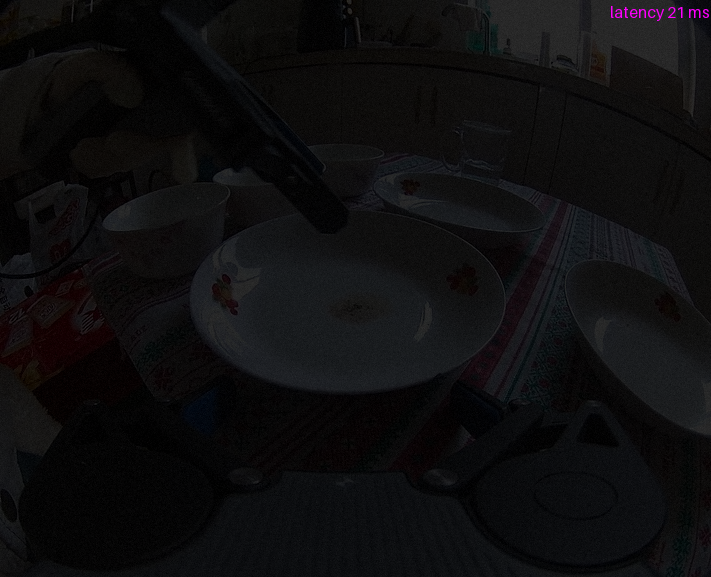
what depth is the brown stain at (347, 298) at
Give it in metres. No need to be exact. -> 0.21
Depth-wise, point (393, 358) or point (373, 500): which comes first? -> point (373, 500)
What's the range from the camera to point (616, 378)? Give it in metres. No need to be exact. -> 0.12
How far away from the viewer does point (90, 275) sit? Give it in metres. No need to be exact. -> 0.25
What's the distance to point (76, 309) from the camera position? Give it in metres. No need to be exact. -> 0.41
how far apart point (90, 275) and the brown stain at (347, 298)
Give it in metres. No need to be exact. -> 0.25
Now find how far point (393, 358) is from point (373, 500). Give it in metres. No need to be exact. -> 0.12
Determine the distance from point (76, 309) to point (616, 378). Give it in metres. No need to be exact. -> 0.64
